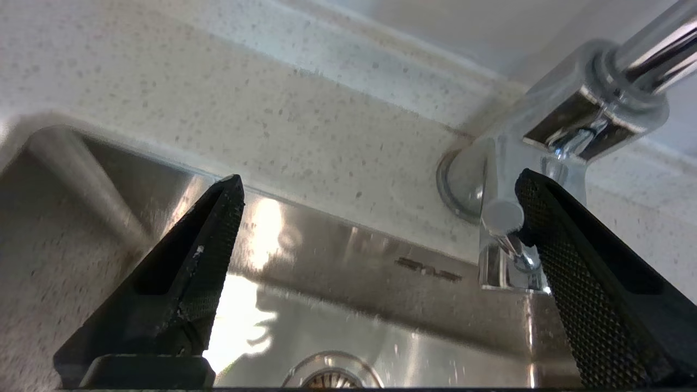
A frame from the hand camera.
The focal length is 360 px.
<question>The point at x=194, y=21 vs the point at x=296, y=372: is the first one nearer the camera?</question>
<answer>yes</answer>
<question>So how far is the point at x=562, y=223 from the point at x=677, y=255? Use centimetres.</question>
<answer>approximately 30.2 cm</answer>
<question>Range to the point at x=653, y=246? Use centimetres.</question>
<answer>approximately 29.0 cm</answer>
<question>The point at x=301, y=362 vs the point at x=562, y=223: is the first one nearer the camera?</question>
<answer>no</answer>
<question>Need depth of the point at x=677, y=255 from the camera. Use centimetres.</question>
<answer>approximately 29.4 cm</answer>
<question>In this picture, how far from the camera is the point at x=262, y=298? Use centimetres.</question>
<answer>approximately 39.0 cm</answer>
